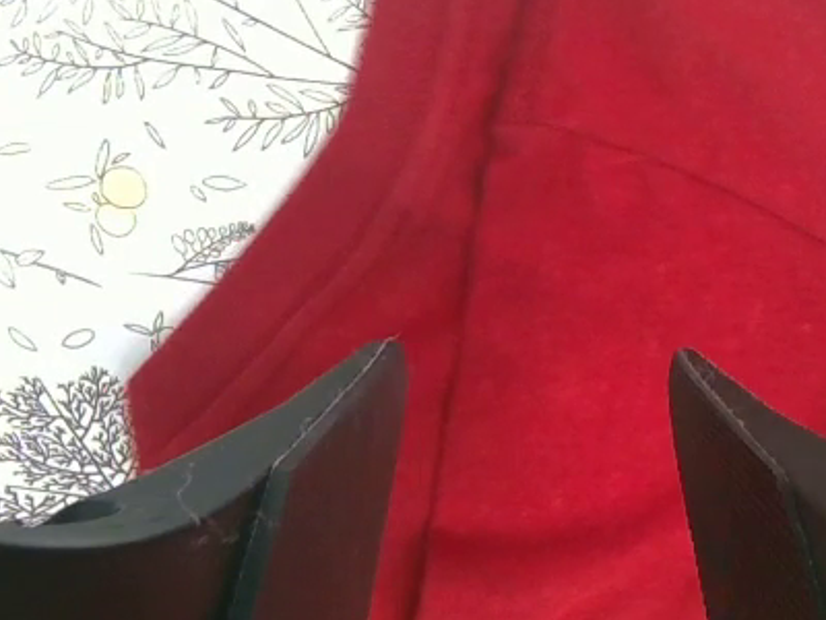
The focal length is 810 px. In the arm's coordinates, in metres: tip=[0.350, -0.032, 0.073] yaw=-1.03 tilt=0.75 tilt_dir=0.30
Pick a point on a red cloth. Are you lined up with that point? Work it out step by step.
Red cloth: at (721, 83)
Spot straight below the gripper: (486, 310)
Offset right in the picture ≈ 0.058 m
Offset up in the picture ≈ 0.056 m
Picture right, in the arm's axes = (cos(yaw), sin(yaw)) = (cos(-1.03), sin(-1.03)) = (0.515, -0.857)
Picture up, in the arm's axes = (-sin(yaw), cos(yaw)) = (0.857, 0.515)
Move = offset right * picture right + offset up * picture up = 0.058 * (0.515, -0.857) + 0.056 * (0.857, 0.515) = (0.078, -0.021) m
New position = tip + move = (0.350, -0.032) + (0.078, -0.021) = (0.428, -0.053) m
Distance to move = sqrt(0.078^2 + (-0.021)^2) = 0.081 m
Lined up (within 0.02 m)? 0.081 >= 0.02, so no
